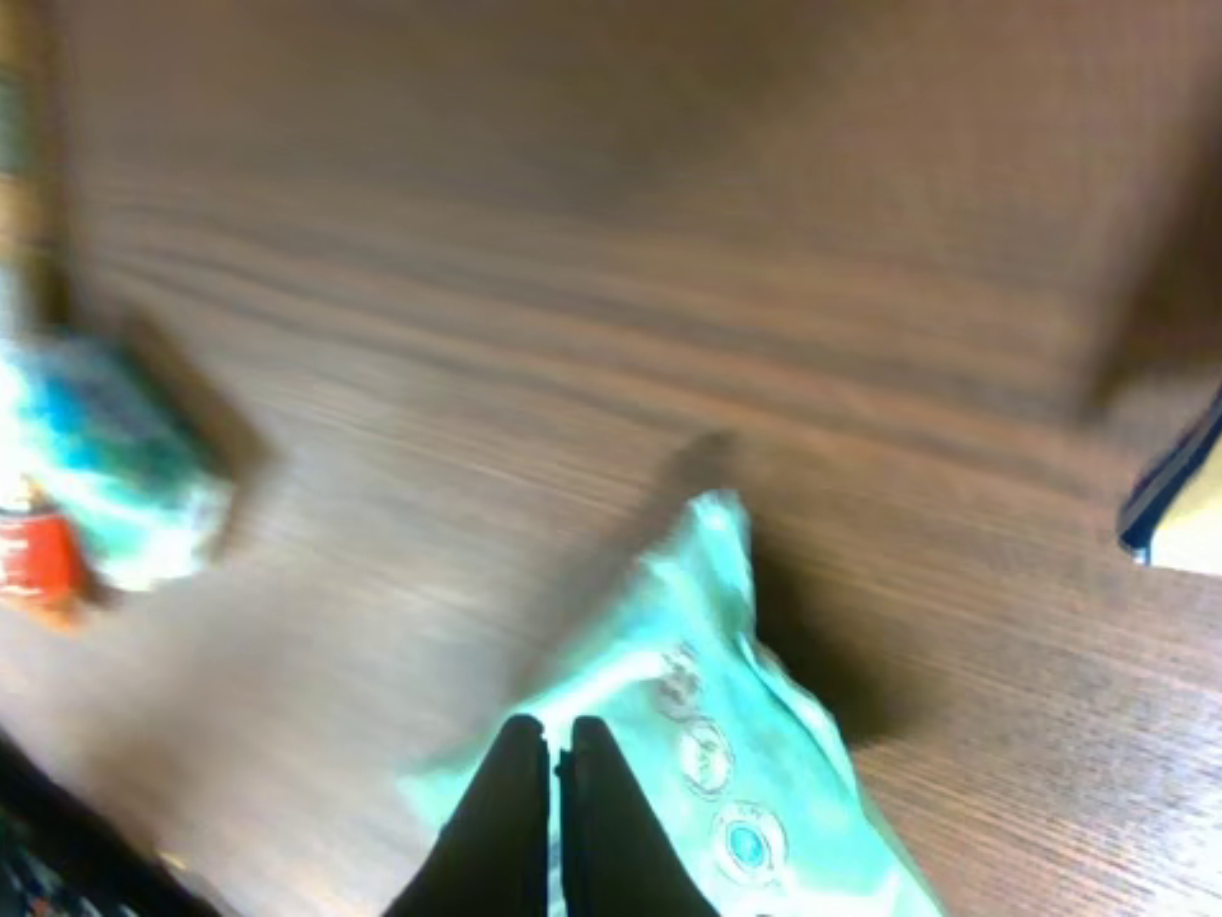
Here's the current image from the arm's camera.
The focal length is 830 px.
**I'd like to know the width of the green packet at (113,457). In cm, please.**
4.7 cm

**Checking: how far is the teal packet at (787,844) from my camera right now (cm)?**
14.0 cm

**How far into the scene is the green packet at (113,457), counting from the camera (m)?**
0.251 m

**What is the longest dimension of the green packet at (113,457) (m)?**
0.087 m

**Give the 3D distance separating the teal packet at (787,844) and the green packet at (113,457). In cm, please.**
21.6 cm

